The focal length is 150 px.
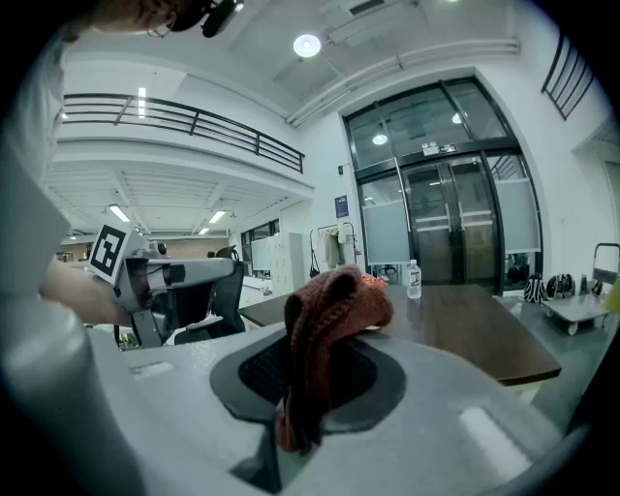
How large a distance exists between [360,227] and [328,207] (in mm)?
834

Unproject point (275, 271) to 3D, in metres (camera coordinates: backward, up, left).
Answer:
(-3.889, -0.589, 0.966)

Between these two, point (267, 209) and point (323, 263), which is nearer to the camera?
point (323, 263)

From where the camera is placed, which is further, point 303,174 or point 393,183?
point 303,174

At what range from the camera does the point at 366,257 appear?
307.7cm

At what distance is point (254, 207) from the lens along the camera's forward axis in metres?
4.403

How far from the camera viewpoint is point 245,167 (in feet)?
7.281

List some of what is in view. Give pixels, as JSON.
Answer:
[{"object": "flowers", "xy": [375, 279]}, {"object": "water bottle", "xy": [414, 277]}, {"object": "reddish-brown knitted cloth", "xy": [322, 335]}]

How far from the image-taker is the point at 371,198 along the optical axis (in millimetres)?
2959

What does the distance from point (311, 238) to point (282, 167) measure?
1685 millimetres

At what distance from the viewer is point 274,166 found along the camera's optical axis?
261.8 centimetres

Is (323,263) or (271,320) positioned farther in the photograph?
(323,263)

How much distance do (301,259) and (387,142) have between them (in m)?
3.438

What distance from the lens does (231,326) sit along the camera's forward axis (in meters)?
1.031

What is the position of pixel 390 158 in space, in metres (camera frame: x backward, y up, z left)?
(-2.620, 1.967, -1.705)

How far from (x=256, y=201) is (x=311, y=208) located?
1.667m

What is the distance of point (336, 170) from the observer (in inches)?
119.71

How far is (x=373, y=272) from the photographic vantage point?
317.1 cm
